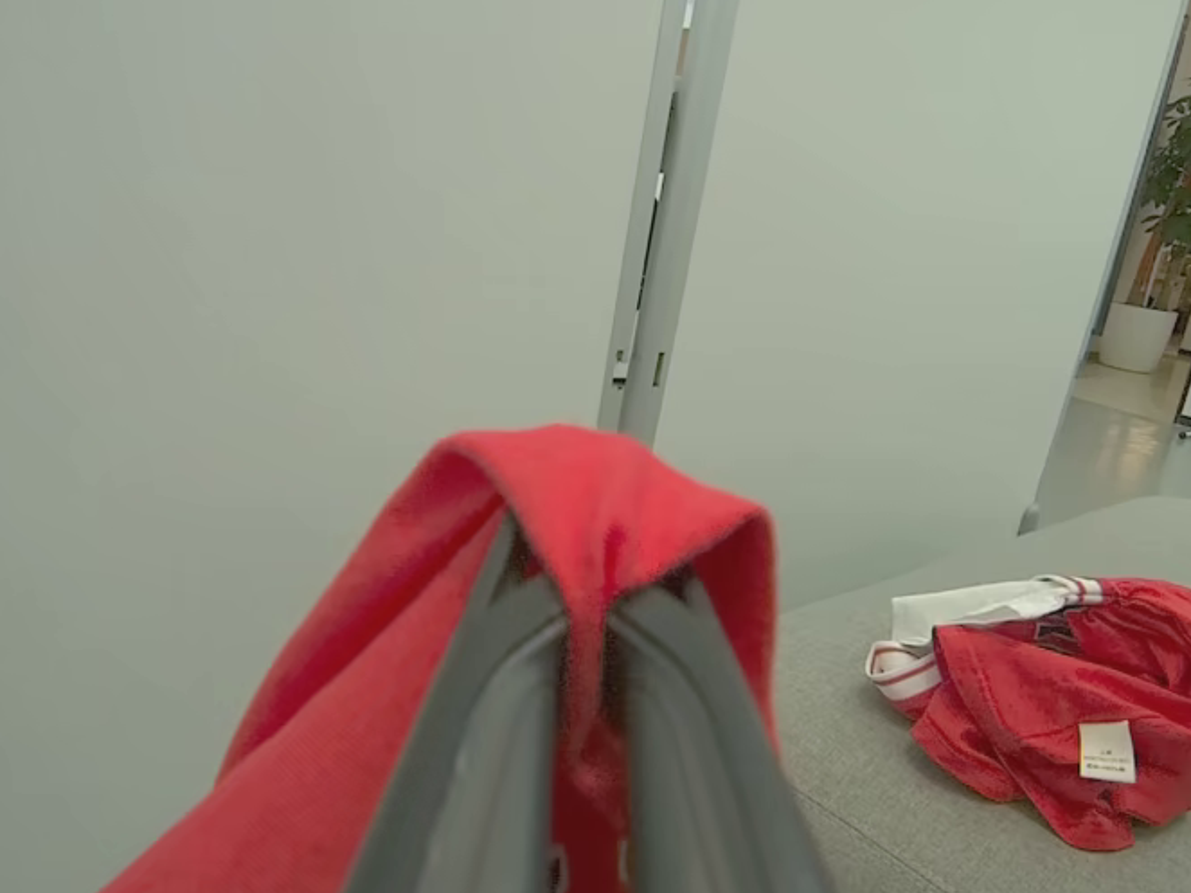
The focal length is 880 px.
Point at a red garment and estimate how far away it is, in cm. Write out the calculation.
Pixel: (1146, 656)
Edges: (1060, 610), (1128, 845)
Apparent size = √((1128 − 1060)² + (845 − 610)²) = 245 px
Physical size ≈ 12.5 cm
Distance = focal length × physical size / apparent size = 880 × 12.5 / 245 = 44.9 cm
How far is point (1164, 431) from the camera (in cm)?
376.2
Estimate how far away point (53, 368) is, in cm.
52.4
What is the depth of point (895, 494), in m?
1.210
